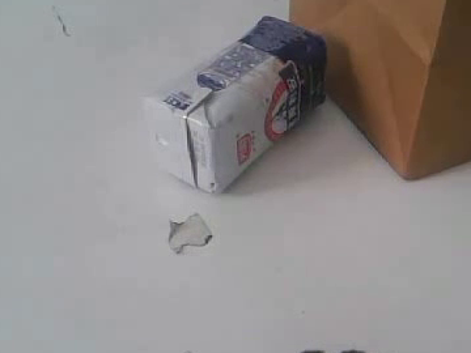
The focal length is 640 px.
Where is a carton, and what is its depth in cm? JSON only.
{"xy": [236, 117], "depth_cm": 30.7}
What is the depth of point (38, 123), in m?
0.361
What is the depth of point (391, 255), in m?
0.309
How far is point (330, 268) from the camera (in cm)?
30.1
